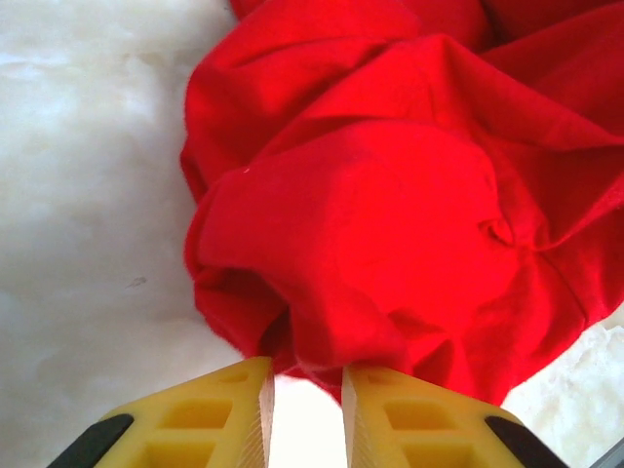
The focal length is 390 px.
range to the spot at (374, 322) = 83 mm
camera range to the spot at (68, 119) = 154 mm
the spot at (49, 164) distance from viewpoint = 148 mm
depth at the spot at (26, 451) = 126 mm
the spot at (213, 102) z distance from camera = 139 mm
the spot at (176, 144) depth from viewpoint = 170 mm
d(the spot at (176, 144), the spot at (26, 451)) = 125 mm
